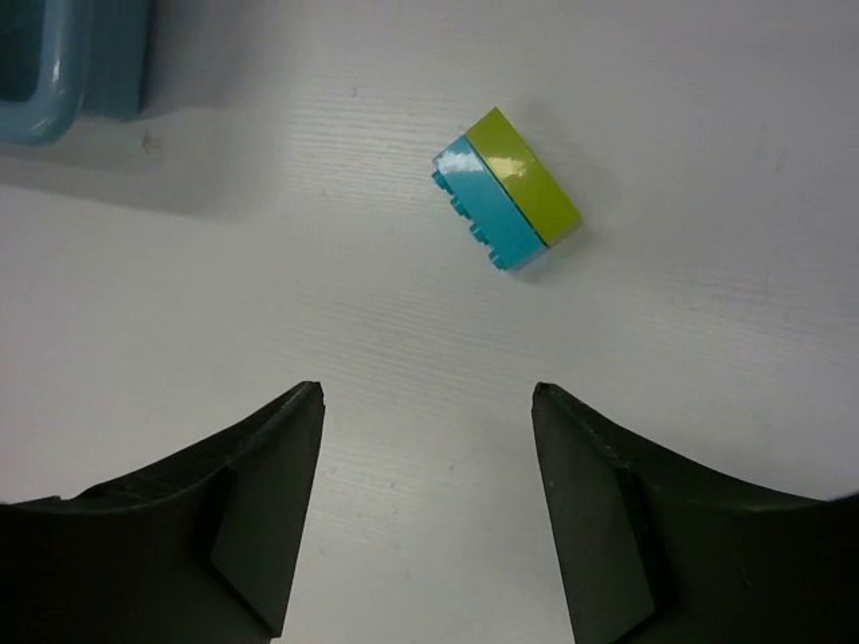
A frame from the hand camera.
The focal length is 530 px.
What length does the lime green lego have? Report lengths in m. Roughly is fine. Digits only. 0.06
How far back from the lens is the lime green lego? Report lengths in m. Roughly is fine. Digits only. 0.23
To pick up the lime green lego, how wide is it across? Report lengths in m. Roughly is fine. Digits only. 0.02
